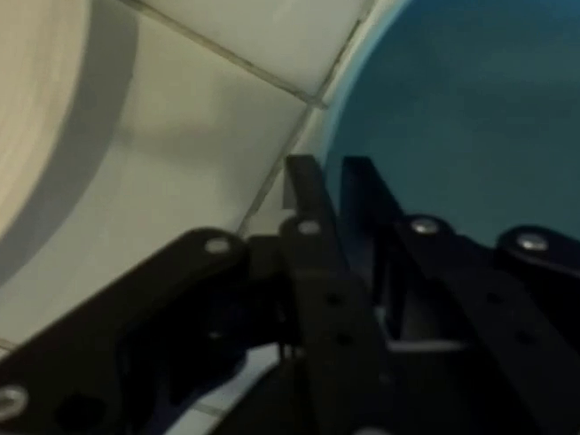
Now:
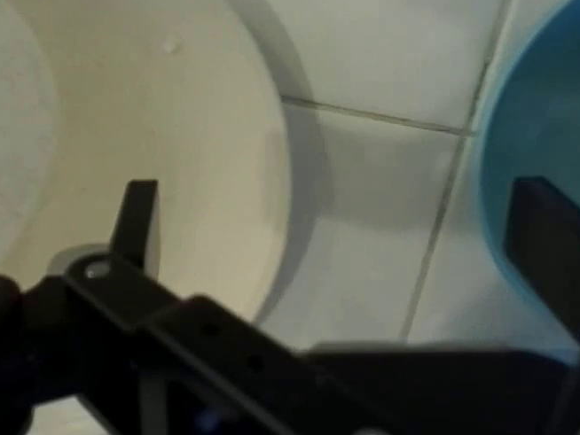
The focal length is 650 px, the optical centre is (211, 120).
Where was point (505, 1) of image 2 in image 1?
out of view
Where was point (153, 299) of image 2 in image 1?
on the gripper
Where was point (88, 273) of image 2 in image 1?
on the gripper
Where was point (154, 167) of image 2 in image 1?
out of view
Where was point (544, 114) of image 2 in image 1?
[405, 103]
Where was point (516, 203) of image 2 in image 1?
on the gripper
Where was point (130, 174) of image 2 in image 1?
out of view
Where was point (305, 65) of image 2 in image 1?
out of view
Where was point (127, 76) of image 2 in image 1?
out of view
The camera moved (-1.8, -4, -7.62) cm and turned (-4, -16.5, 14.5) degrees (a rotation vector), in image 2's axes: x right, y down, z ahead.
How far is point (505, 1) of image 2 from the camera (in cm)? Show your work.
Same point in image 1: out of view, so can't triangulate
Estimated depth ≈ 25.1 cm
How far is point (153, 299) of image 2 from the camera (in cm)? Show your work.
Same point in image 1: it moves with the camera, so can't triangulate
Estimated depth ≈ 10.4 cm
